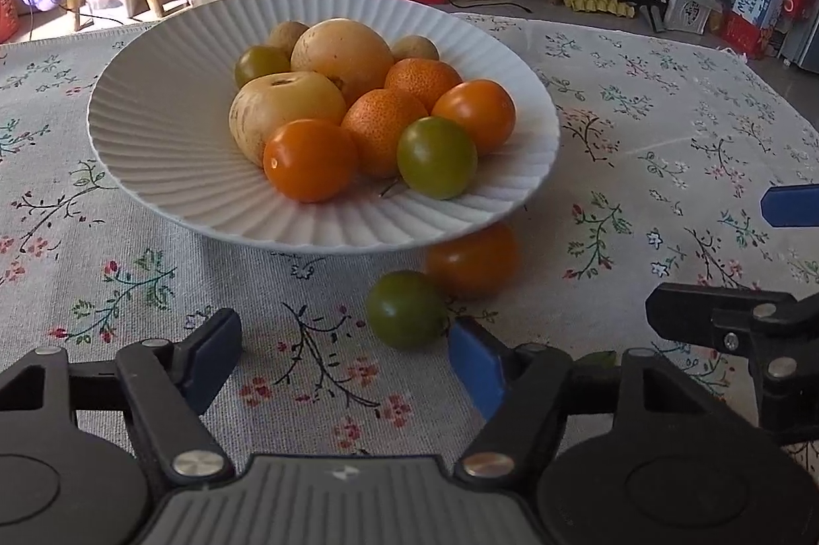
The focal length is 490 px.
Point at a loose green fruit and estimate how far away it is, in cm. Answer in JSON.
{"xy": [403, 309], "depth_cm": 15.4}
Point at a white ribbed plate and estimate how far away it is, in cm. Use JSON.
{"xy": [148, 125], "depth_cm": 19.8}
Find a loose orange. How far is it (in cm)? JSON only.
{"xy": [473, 259], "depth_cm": 16.8}
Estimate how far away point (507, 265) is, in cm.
17.1
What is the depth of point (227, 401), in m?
0.14
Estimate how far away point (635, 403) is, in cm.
6.6
